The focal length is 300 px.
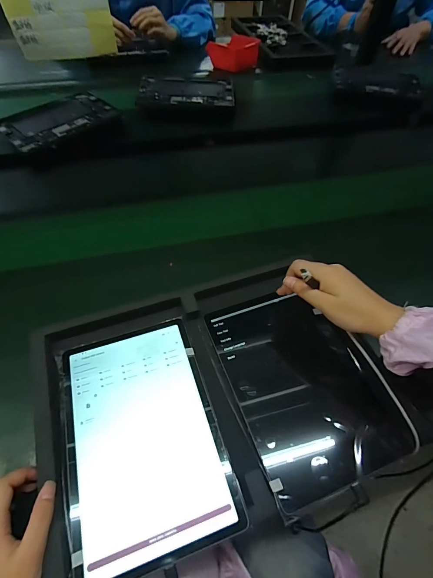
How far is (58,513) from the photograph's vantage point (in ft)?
1.00

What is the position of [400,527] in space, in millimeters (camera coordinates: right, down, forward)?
(567, 734, 935)

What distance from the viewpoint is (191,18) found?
1012 millimetres

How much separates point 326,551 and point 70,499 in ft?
1.30

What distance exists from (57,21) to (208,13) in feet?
3.64

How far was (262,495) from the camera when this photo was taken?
319 mm

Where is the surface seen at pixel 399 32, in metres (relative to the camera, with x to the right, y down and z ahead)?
(0.641, -0.894, 1.062)

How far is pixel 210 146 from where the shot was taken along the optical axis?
32.23 inches

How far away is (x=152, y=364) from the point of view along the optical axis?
0.40 meters

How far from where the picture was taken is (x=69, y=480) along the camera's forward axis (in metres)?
0.32

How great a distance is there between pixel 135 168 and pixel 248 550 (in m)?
0.84

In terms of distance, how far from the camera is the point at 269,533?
455 millimetres

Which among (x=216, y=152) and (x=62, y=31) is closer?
(x=62, y=31)

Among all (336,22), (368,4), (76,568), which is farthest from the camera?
(336,22)

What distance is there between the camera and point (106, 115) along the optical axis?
2.461 feet

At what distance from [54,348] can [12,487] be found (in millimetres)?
161

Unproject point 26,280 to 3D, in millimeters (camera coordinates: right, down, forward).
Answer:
(-384, -17, 613)

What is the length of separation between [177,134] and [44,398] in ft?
2.29

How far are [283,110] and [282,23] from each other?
1.238ft

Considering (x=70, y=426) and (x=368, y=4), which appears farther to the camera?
(x=368, y=4)

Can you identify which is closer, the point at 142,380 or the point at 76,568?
the point at 76,568

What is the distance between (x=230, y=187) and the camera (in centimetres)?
87.0

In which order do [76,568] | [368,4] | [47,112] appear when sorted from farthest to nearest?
[368,4]
[47,112]
[76,568]
